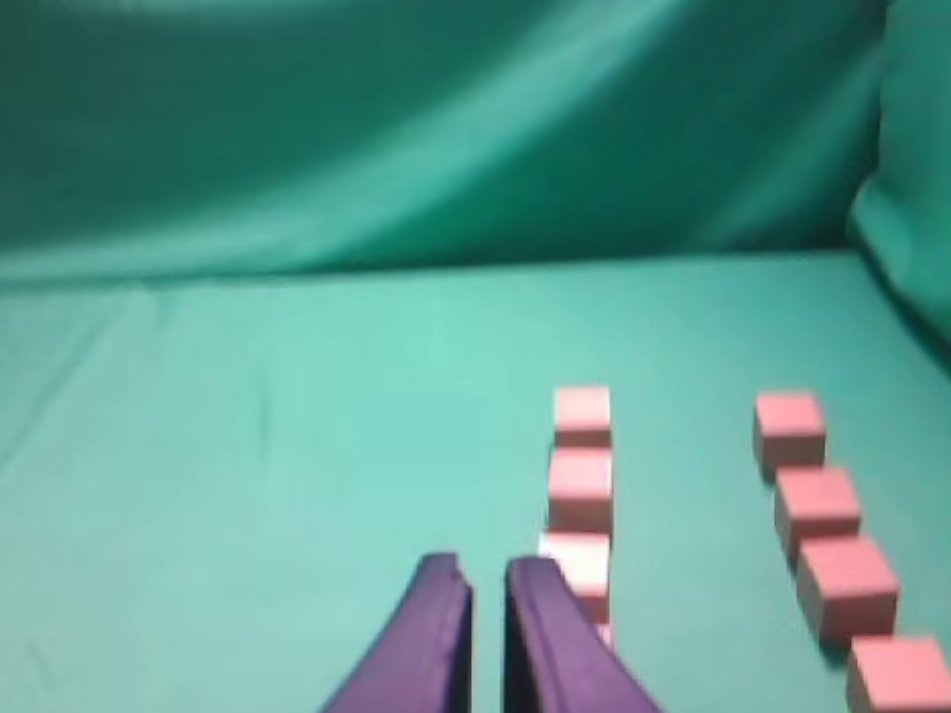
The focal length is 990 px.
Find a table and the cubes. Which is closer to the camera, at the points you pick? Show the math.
Table: at (141, 486), depth: about 51.0 cm
Cubes: at (817, 506), depth: about 41.7 cm
Depths: 41.7 < 51.0
Closer: cubes
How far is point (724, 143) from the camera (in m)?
0.652
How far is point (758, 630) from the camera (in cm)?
40.1
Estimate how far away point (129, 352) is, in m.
0.628
